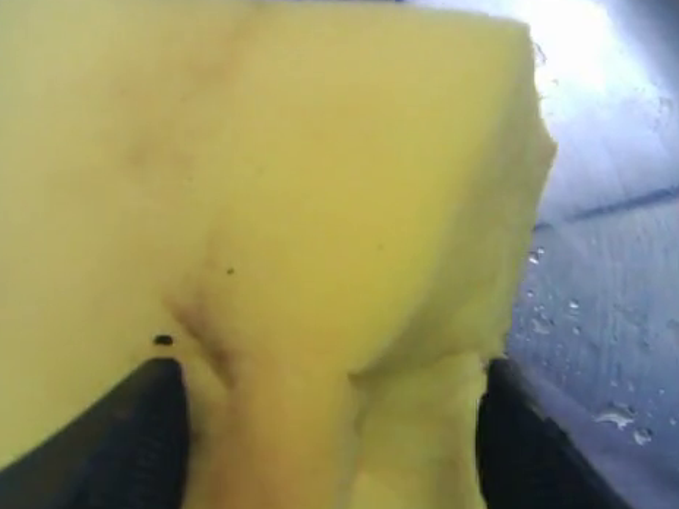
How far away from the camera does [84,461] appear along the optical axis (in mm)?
82

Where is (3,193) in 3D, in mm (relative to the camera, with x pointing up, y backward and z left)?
(10, -123, 58)

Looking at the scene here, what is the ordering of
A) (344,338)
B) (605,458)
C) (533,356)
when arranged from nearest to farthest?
(605,458) → (344,338) → (533,356)

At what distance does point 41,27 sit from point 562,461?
0.356 ft

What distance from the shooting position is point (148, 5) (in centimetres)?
12.2

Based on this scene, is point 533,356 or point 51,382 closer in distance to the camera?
point 51,382

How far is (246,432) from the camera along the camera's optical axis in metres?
0.113

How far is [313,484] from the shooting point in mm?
110

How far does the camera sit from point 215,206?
0.117m

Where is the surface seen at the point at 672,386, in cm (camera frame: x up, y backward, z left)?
(-2.9, -15.9, -7.2)

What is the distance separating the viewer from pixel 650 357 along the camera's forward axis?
0.160 m

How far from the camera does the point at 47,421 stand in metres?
0.118

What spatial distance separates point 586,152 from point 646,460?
9.6 cm

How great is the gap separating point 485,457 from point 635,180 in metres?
0.080

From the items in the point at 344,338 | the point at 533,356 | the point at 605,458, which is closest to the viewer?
the point at 605,458

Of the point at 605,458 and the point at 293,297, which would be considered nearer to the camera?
the point at 605,458

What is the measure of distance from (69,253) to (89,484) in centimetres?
5.0

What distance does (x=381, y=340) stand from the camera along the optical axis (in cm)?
11.1

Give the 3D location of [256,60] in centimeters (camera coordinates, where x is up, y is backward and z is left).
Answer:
(3.2, -11.9, 1.4)

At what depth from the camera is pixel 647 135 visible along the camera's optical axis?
16.6cm

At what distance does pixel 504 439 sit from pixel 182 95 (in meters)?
0.076

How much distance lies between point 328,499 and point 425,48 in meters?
0.072

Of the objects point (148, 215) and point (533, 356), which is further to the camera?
point (533, 356)
